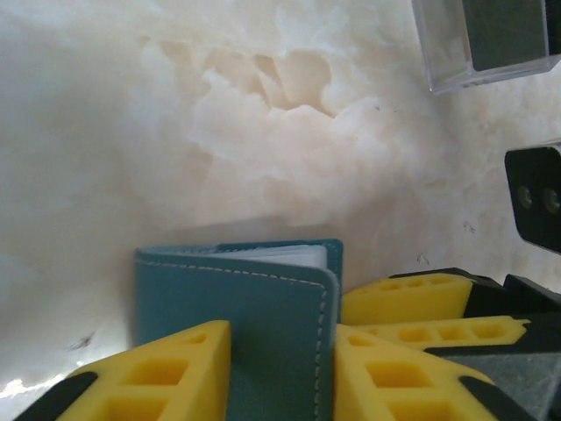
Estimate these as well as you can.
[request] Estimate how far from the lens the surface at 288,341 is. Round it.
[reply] 8 centimeters.
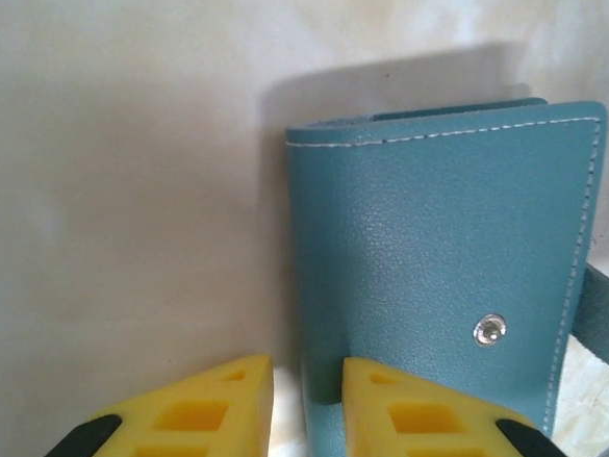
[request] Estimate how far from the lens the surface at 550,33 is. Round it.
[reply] 12 centimeters.
